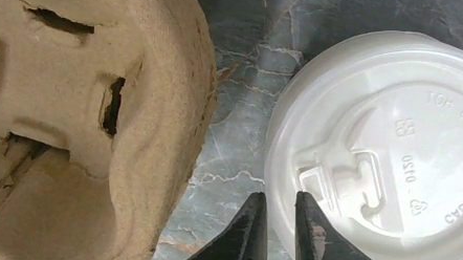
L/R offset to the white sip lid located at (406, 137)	0.04 m to the right.
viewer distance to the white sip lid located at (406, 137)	0.14 m.
